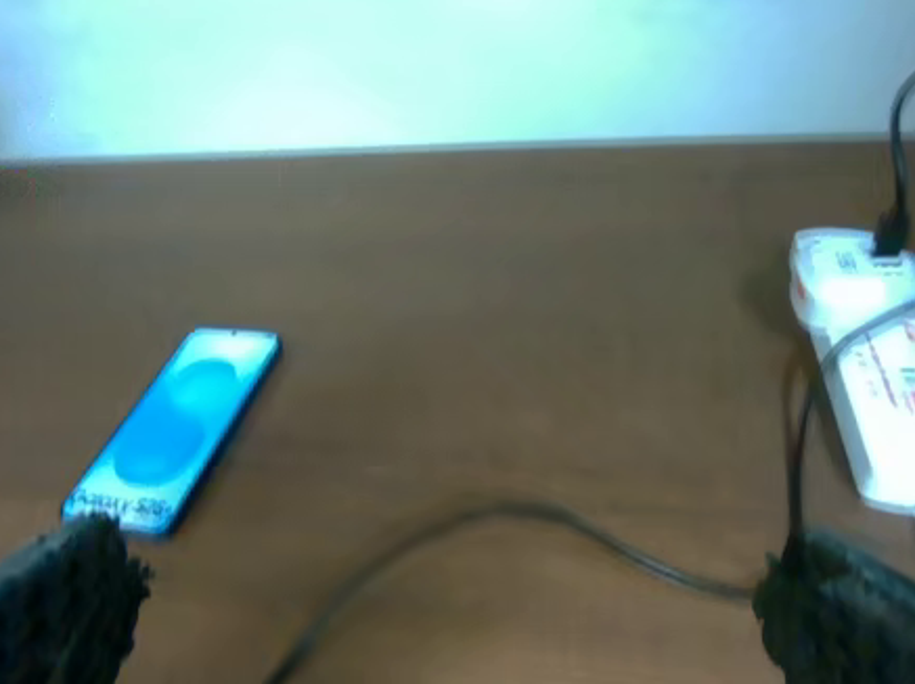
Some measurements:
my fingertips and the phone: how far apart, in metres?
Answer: Approximately 0.361m.
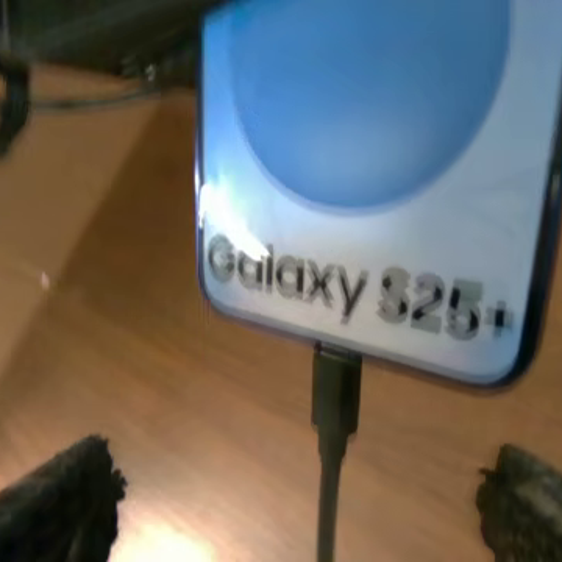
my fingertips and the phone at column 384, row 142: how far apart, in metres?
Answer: Approximately 0.060m.
